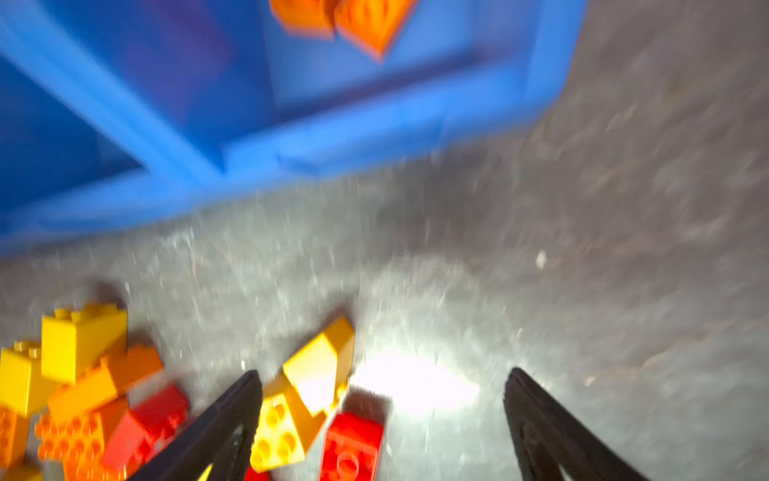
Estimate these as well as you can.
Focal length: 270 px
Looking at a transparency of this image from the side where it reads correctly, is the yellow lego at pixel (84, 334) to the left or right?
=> Left.
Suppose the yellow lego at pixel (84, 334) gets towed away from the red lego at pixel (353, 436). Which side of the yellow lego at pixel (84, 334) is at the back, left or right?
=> Right.
